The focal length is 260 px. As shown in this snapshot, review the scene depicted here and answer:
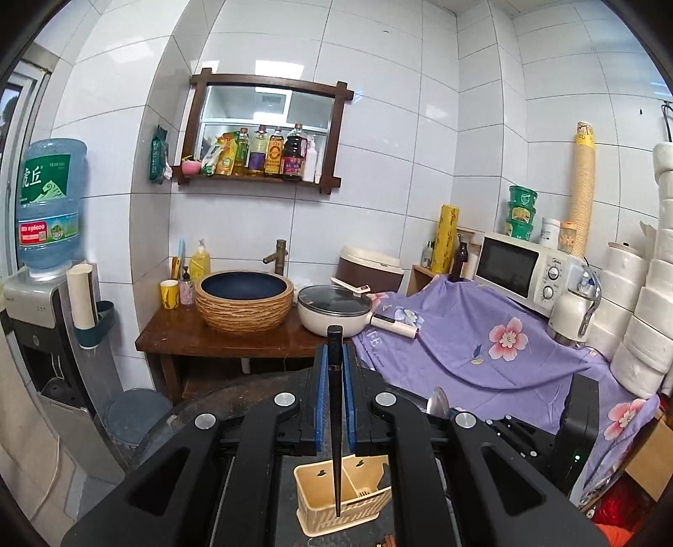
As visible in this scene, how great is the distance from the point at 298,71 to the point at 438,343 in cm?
137.6

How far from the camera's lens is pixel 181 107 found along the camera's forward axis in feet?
2.609

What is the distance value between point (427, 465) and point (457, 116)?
1744mm

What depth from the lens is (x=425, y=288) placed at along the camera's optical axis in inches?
48.32

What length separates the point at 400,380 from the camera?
0.858m

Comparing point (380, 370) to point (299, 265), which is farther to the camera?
point (299, 265)

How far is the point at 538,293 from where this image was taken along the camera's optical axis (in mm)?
748

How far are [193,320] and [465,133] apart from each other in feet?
5.541

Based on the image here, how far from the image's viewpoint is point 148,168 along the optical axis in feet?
2.192

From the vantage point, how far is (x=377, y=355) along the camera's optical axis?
90.9 centimetres

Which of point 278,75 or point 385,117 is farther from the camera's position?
point 385,117

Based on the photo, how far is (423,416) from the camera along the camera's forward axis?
2.65 inches

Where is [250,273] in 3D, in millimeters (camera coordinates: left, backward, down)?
(376, -1093, -43)

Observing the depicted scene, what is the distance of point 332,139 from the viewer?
1068 millimetres

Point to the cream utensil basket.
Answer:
(313, 511)

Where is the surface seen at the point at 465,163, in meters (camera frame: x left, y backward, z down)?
(-0.736, -1.227, -0.684)

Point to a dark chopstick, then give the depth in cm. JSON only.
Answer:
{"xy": [335, 404], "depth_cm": 11.6}

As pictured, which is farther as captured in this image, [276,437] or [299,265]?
[299,265]

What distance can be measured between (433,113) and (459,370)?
4.397ft
